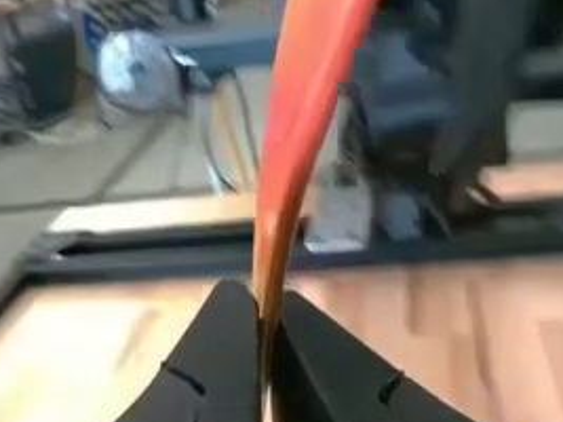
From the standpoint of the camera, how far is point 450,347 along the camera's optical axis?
470mm

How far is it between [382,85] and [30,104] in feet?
12.627

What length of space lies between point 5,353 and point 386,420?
0.543 metres

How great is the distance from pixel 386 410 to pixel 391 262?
1.677ft

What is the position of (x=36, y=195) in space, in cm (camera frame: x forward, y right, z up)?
(315.9, -117.2, 7.5)

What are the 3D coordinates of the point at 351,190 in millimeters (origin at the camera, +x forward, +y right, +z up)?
(613, 59, 18)

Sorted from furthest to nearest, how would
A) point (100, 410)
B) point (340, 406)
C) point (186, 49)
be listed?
1. point (186, 49)
2. point (100, 410)
3. point (340, 406)

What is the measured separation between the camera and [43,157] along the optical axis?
364.2 cm

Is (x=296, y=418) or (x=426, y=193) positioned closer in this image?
(x=296, y=418)

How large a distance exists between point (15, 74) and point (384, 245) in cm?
380.5

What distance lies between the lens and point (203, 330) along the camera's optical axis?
0.089 metres

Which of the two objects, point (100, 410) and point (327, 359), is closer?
point (327, 359)

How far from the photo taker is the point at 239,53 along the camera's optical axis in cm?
93.9

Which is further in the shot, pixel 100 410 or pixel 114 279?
pixel 114 279

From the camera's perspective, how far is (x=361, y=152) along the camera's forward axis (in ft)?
1.822

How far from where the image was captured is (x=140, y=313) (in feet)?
1.859

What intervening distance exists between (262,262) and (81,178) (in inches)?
130.02

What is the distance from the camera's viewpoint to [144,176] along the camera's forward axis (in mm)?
3143

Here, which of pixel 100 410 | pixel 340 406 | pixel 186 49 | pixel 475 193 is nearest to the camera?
pixel 340 406

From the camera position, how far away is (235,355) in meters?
0.080

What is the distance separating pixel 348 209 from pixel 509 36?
48.8 centimetres

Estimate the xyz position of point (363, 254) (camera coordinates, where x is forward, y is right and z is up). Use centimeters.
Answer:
(57.5, 6.6, -3.5)

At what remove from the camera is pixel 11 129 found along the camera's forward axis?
12.997 ft
